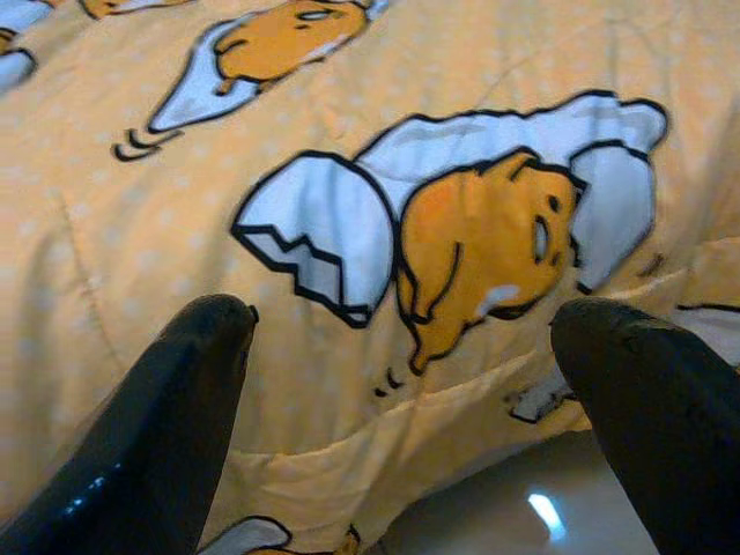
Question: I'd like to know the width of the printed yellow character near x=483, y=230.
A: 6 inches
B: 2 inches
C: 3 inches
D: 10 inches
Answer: A

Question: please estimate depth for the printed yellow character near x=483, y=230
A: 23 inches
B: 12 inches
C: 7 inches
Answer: B

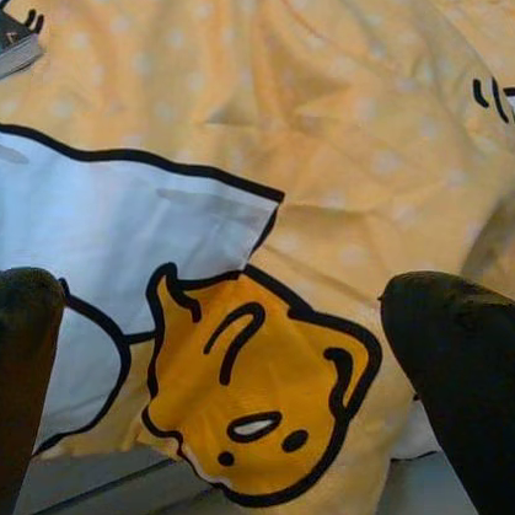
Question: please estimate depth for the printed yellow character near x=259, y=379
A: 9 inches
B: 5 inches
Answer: A

